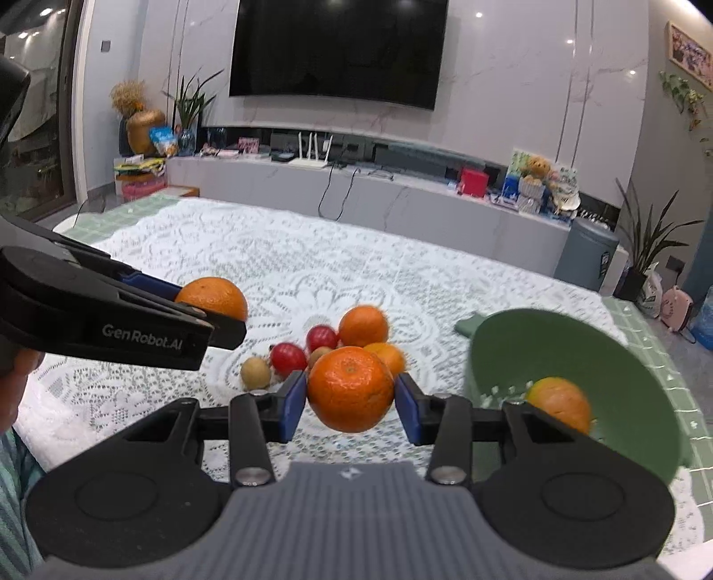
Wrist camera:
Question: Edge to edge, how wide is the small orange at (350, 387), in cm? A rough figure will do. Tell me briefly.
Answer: The physical width of the small orange at (350, 387) comes out to 4 cm.

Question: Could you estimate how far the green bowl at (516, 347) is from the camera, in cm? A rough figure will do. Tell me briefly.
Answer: The green bowl at (516, 347) is at a depth of 27 cm.

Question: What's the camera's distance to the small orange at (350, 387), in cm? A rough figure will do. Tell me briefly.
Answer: Seen from the camera, the small orange at (350, 387) lies at a depth of 14 cm.

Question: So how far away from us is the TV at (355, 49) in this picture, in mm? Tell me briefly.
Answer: The distance between the lens and the TV at (355, 49) is 1360 mm.

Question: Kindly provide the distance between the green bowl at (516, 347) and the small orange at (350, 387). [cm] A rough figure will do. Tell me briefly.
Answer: distance from the green bowl at (516, 347) to the small orange at (350, 387) is roughly 20 cm

